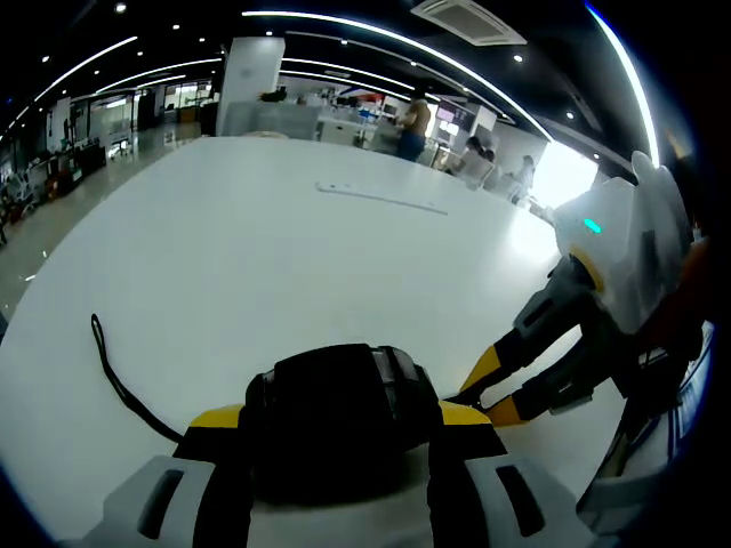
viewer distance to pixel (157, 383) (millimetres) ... 117
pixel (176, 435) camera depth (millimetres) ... 97
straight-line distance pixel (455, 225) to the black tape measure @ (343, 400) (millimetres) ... 487
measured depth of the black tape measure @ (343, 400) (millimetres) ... 69
